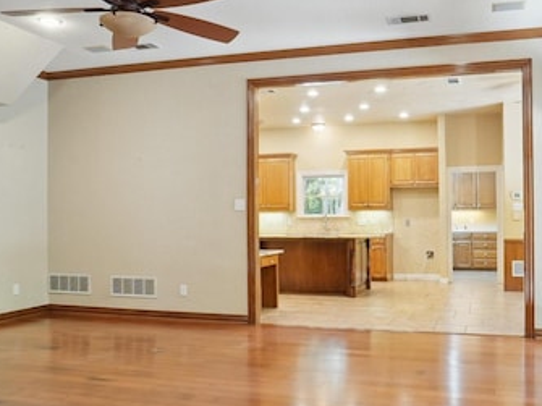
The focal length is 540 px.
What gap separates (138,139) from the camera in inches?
257

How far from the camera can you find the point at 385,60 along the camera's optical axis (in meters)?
5.43

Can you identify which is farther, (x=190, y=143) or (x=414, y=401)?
(x=190, y=143)

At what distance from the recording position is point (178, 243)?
246 inches

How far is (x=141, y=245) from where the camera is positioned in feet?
21.1

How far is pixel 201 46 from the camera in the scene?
5743 millimetres

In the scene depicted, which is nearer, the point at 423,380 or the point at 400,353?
the point at 423,380

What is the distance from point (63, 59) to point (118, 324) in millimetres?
2993

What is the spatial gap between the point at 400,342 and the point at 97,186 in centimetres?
402

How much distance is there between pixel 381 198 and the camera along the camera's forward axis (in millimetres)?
10201

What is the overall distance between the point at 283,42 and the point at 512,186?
465 cm

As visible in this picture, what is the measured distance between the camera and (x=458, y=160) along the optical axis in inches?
376

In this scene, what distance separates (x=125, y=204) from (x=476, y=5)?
4.32 metres

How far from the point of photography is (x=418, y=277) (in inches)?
399

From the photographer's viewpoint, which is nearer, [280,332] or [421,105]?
[280,332]

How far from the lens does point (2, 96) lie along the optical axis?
6.11 meters

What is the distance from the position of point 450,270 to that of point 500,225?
4.18 feet

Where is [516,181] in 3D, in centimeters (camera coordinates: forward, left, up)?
(810, -383, 33)

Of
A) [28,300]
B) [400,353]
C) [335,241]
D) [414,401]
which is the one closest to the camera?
[414,401]

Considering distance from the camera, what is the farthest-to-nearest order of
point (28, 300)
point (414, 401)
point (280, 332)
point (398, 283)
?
point (398, 283) → point (28, 300) → point (280, 332) → point (414, 401)

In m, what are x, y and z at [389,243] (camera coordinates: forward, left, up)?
(10.18, -2.29, -0.79)

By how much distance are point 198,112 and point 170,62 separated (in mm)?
642

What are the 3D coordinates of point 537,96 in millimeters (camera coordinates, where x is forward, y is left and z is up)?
(4918, -2509, 1000)
